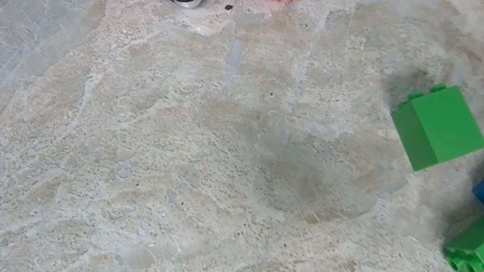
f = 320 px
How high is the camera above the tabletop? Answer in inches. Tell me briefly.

The camera is at 8.3 inches.

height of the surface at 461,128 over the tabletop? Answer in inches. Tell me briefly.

Its height is 1.2 inches.

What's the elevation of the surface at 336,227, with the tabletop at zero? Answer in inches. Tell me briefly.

Its height is 0.0 inches.

